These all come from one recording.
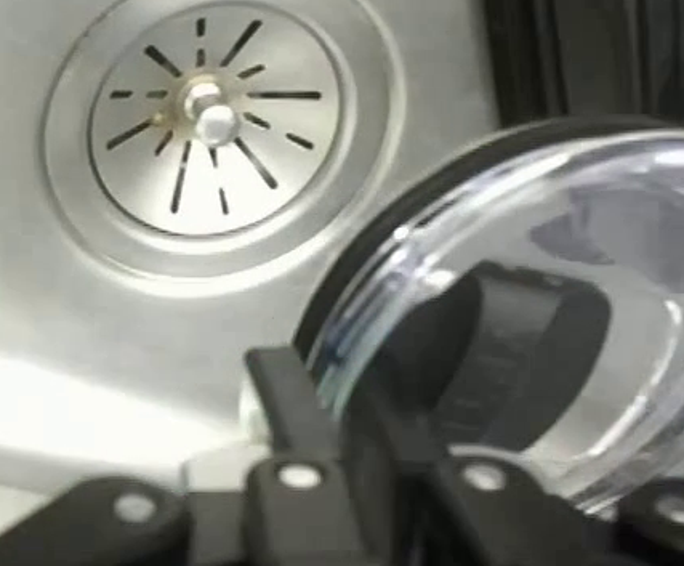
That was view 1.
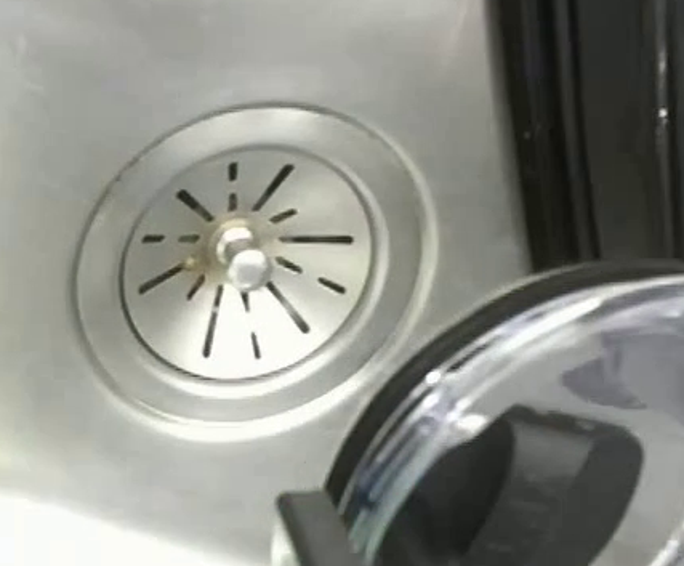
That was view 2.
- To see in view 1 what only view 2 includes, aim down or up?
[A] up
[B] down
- [A] up
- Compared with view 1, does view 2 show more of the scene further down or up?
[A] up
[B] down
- [A] up
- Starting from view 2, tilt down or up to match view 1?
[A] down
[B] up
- [A] down
